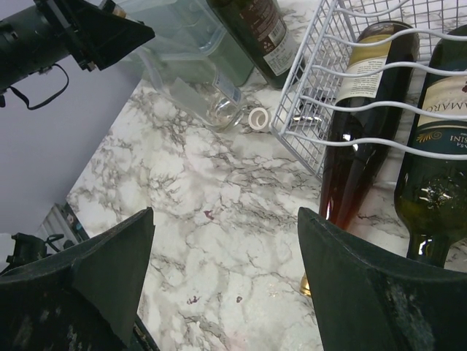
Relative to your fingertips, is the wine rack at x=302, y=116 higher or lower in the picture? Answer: In the picture, the wine rack at x=302, y=116 appears higher than the fingertips.
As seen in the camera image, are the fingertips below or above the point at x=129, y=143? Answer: In the camera image, the fingertips are below the point at x=129, y=143.
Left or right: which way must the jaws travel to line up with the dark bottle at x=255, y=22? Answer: Pretty sure it's right.
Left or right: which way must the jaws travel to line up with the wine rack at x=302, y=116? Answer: Pretty sure it's right.
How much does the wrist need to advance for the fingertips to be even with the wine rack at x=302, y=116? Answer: Around 26.0 cm forward.
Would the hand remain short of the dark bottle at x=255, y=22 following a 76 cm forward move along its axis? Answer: no
